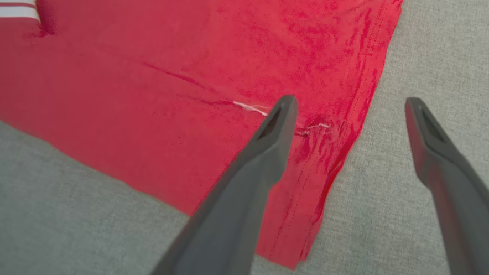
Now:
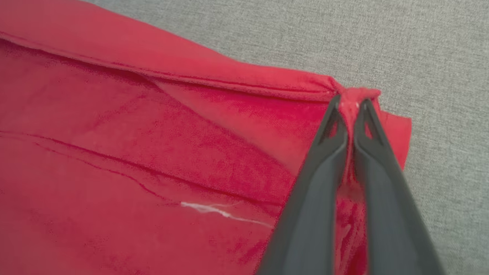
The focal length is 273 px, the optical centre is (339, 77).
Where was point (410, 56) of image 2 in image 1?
[385, 93]
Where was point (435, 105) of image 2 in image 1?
[400, 131]
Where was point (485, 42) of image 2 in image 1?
[439, 86]
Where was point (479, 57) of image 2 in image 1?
[433, 97]
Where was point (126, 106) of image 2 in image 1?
[158, 119]
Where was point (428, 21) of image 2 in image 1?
[399, 67]
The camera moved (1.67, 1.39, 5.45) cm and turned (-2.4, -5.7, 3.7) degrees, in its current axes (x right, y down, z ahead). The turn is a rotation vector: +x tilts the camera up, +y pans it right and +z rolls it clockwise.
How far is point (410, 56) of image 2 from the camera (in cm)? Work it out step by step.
Match in image 1: (385, 93)
Lens distortion: small
Without the rotation = (385, 93) rotated by (2.4, 5.7, -3.7) degrees = (414, 78)
Shift in y = 78 - 56 = 22 px
Pixels from centre = 78 - 77 = 1 px
Depth = (focal length * move down - pixels from centre * move ahead) / shift = (273 * 1.39 - 1 * 5.45) / 22 = (379.47 - 5.45) / 22 = 374.02 / 22 = 17.0 cm
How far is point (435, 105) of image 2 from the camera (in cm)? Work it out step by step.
Match in image 1: (400, 131)
Lens distortion: small
Without the rotation = (400, 131) rotated by (2.4, 5.7, -3.7) degrees = (432, 116)
Shift in y = 116 - 105 = 11 px
Pixels from centre = 116 - 77 = 39 px
Depth = (focal length * move down - pixels from centre * move ahead) / shift = (273 * 1.39 - 39 * 5.45) / 11 = (379.47 - 212.55) / 11 = 166.92 / 11 = 15.2 cm
